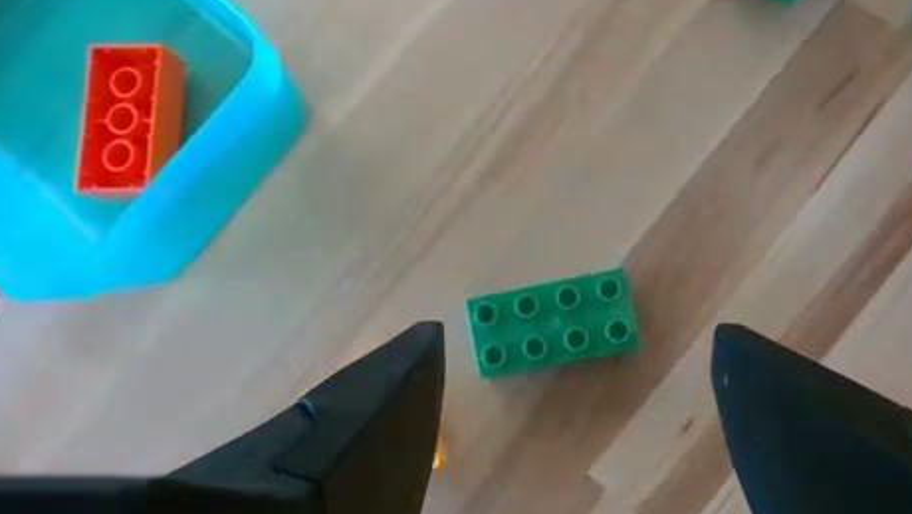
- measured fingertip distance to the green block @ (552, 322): 137mm
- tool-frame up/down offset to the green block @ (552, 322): down by 57mm
